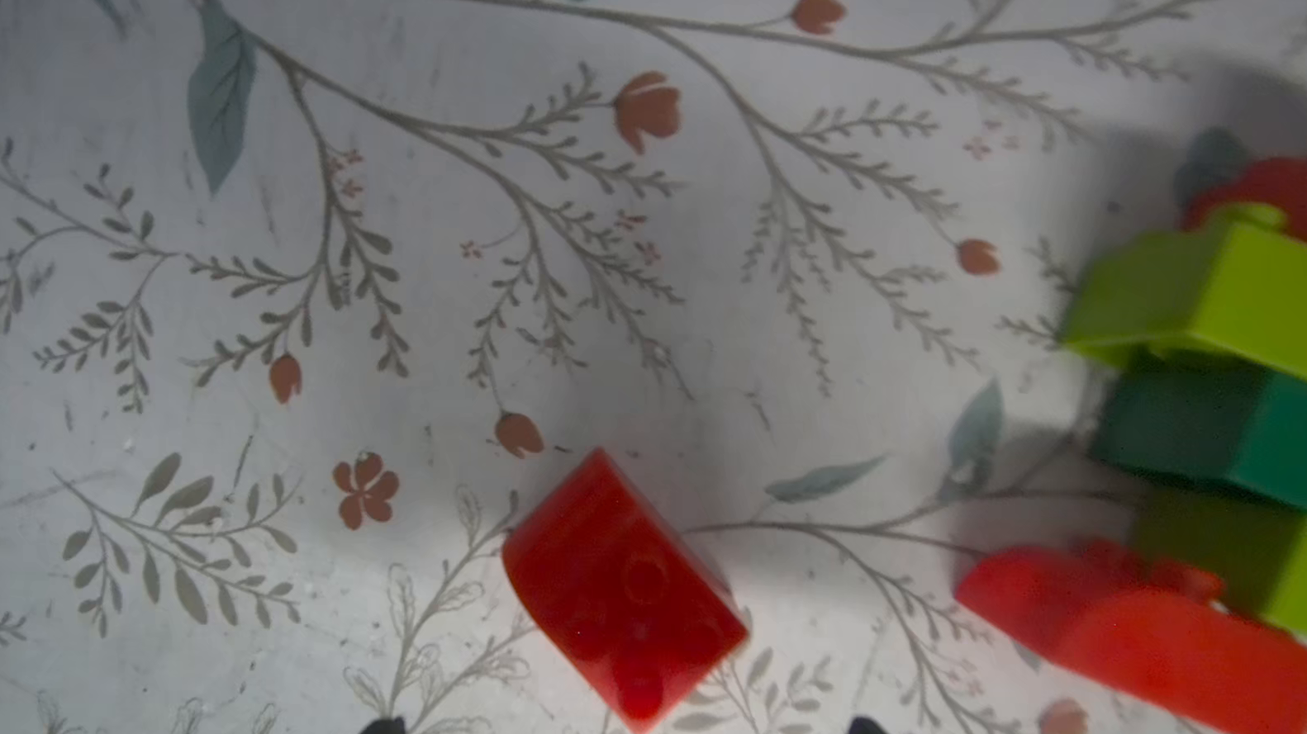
width check, the small rounded red brick vs 2cm: is it wider
Yes.
Quick question, how long is the small rounded red brick (cm)?
4.9
